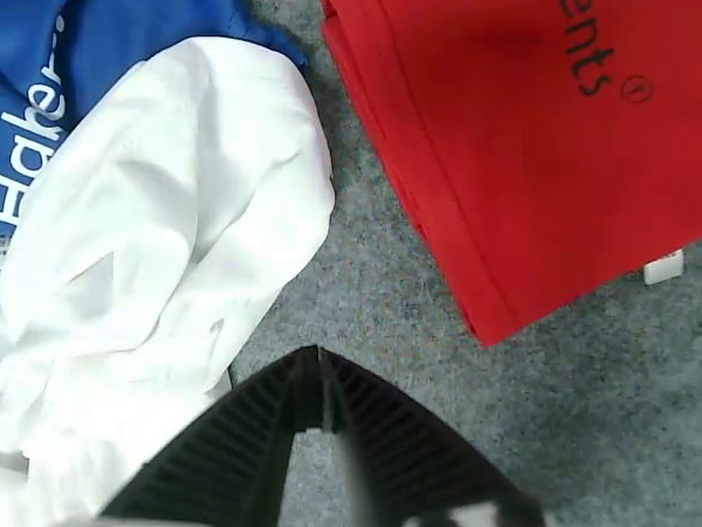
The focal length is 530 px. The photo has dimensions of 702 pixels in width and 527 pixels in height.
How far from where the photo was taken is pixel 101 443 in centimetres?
21.7

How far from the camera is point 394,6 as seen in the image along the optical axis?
0.626 ft

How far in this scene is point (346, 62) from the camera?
0.658 ft

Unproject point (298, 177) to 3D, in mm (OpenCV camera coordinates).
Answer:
(-19, -32, 195)

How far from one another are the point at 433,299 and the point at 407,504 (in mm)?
157

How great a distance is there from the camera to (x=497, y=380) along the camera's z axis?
242 mm

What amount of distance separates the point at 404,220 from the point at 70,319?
0.439 feet

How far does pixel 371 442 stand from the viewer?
97 millimetres

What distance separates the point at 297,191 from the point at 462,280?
0.248ft

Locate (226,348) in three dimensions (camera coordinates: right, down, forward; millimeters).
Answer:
(-51, 35, 217)

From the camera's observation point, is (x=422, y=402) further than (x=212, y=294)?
Yes

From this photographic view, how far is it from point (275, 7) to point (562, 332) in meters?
0.18

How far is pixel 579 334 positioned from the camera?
23.6 centimetres

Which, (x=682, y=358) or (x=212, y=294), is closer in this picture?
(x=212, y=294)

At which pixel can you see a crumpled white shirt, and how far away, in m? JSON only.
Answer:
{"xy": [164, 224], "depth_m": 0.179}

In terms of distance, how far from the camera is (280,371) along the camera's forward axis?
0.12 m

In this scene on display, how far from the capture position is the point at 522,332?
23.7 centimetres

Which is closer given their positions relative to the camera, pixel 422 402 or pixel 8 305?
pixel 8 305
